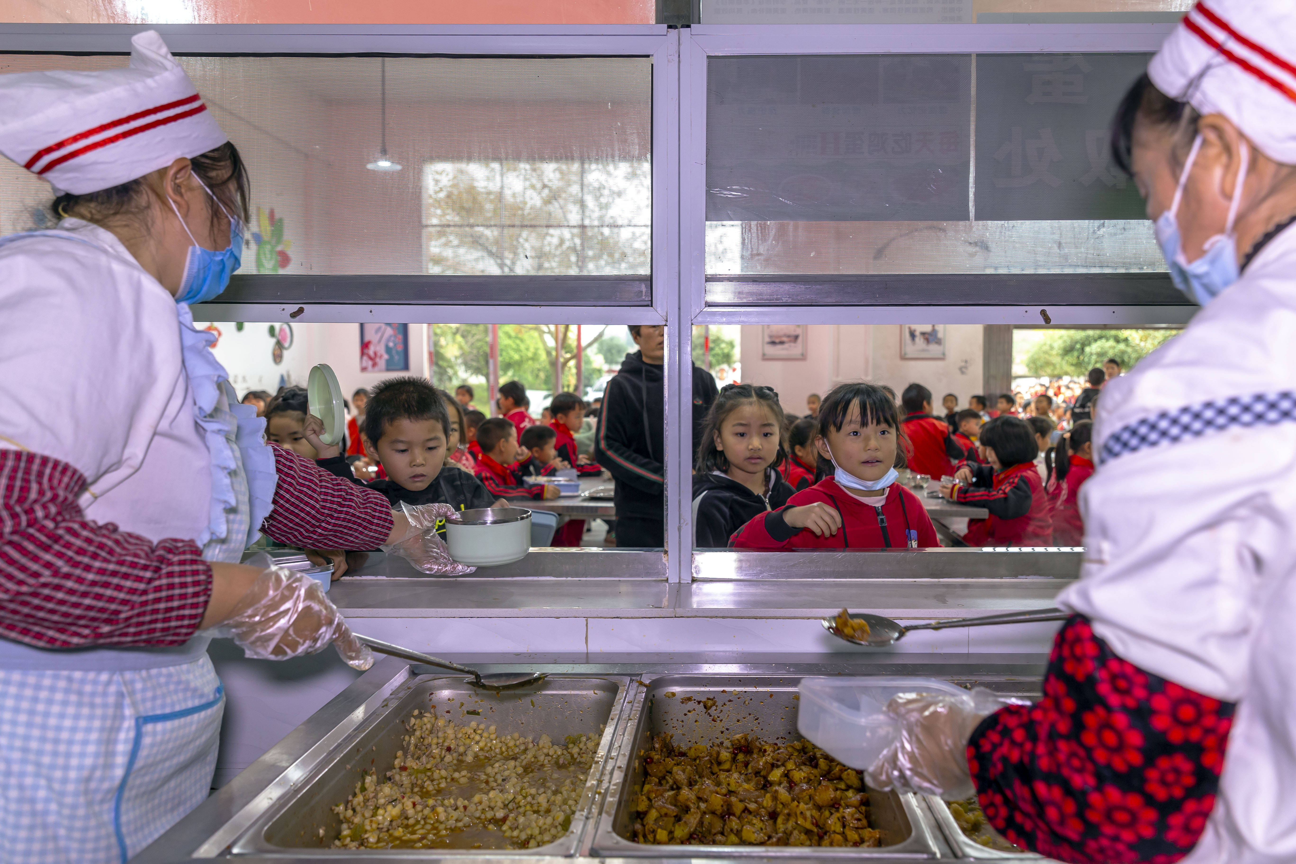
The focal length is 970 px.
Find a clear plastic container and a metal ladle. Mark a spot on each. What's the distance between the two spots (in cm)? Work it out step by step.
Clear plastic container: pixel (857, 713), depth ≈ 87.6 cm
Metal ladle: pixel (896, 630), depth ≈ 119.1 cm
Gap in the image plane ≈ 11.6 cm
Depth gap = 119.1 − 87.6 = 31.5 cm
Distance = √(gap in the image plane² + depth gap²) = √(11.6² + 31.5²) = 33.6 cm
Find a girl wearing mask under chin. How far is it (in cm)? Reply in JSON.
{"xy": [849, 486], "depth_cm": 176.7}
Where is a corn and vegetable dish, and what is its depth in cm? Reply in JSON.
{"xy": [468, 790], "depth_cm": 114.7}
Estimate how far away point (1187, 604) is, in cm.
61.5
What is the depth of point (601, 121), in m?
1.410
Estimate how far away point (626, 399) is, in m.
2.382
